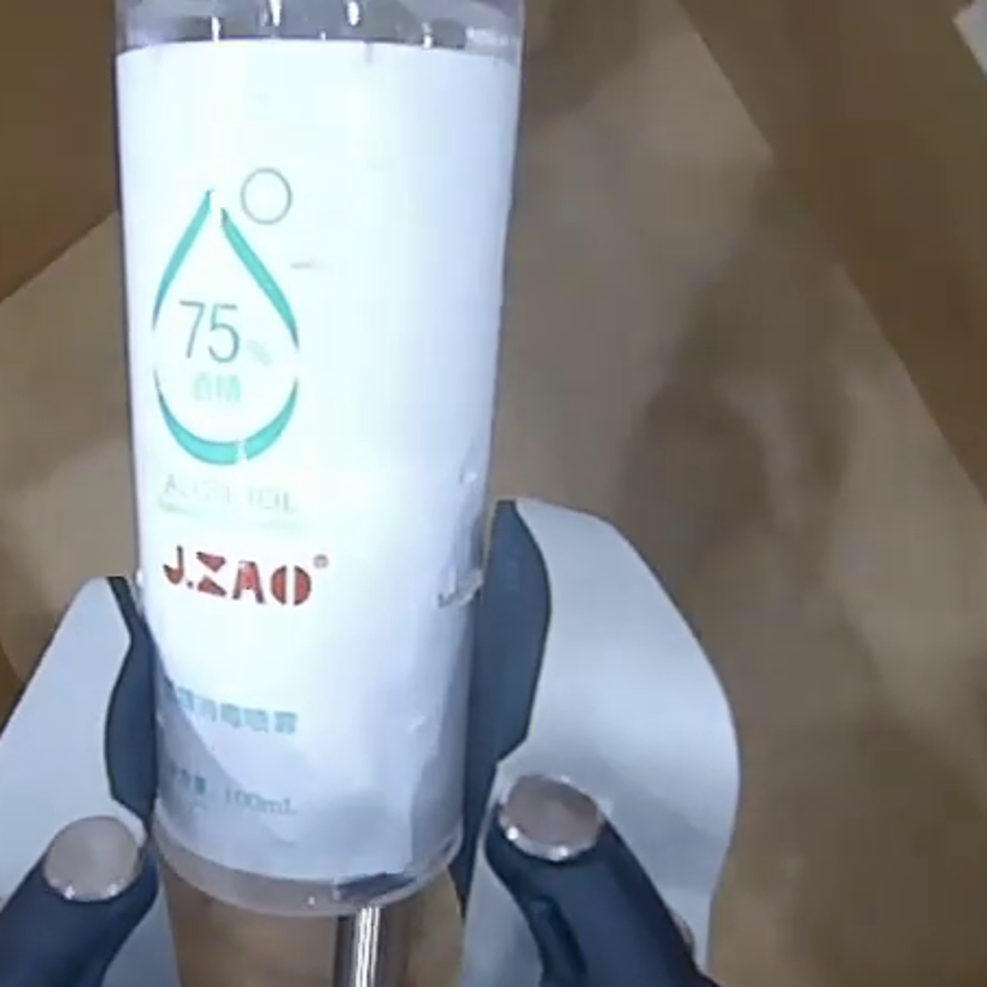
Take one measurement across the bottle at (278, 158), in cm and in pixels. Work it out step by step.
Real span ≈ 3.8 cm
Endpoints: (120, 151), (512, 170)
Apparent span = sqrt((512 - 120)^2 + (170 - 151)^2) = 392 px
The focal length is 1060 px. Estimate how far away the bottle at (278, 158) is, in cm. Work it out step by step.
Distance = focal length * real span / apparent span = 1060 * 3.8 / 392 = 10.3 cm
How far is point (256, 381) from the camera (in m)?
0.10
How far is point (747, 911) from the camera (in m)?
0.24
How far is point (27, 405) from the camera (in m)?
0.29
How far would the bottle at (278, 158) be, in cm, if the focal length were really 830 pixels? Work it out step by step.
Distance = focal length * real span / apparent span = 830 * 3.8 / 392 = 8.0 cm
